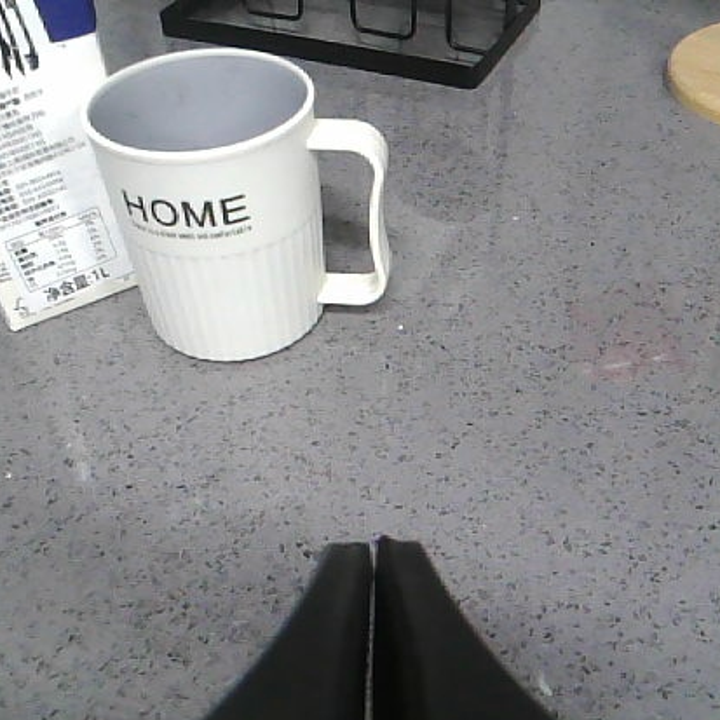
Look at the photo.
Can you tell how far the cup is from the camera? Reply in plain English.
Somewhere near 11.7 inches.
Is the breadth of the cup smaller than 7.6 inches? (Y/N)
Y
